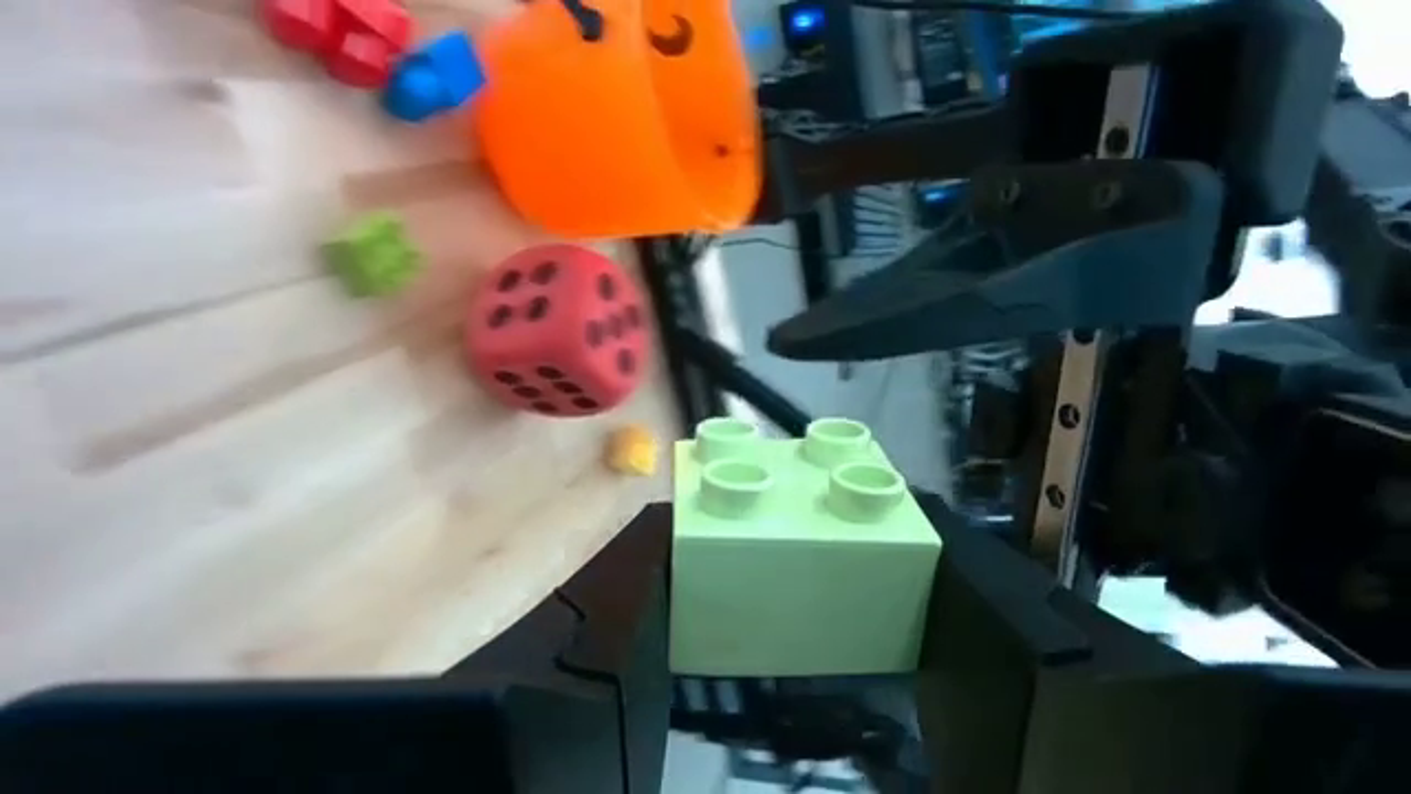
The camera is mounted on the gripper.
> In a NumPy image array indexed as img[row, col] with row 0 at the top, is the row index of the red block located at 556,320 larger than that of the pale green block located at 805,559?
No
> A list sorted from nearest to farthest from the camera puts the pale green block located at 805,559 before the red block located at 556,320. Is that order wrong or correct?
Correct
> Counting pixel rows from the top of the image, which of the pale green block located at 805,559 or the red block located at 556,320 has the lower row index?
The red block
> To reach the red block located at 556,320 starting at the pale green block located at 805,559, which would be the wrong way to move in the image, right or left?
Right
